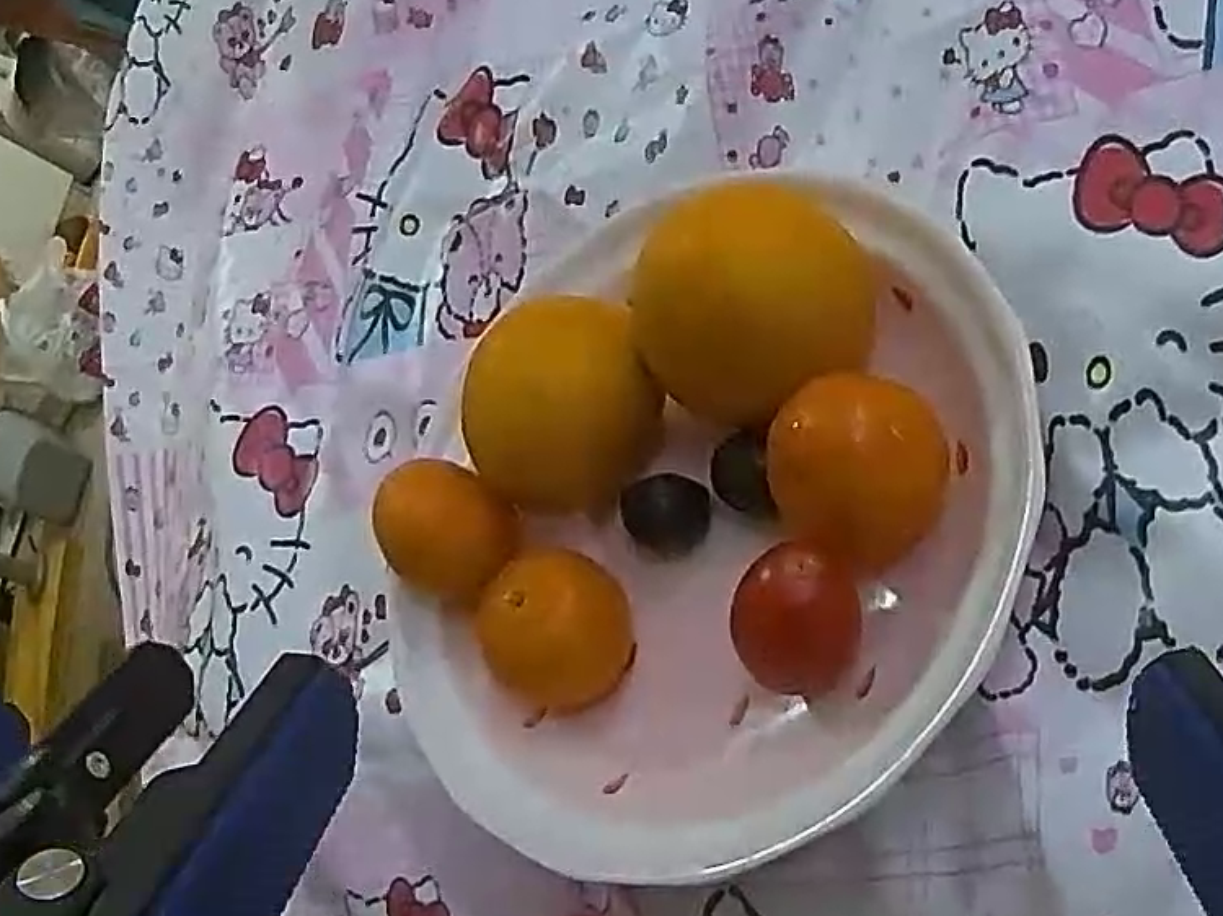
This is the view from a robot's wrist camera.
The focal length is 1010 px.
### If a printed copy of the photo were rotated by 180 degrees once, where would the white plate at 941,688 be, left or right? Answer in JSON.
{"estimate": "left"}

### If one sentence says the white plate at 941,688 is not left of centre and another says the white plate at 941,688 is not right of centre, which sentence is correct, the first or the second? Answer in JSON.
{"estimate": "the first"}

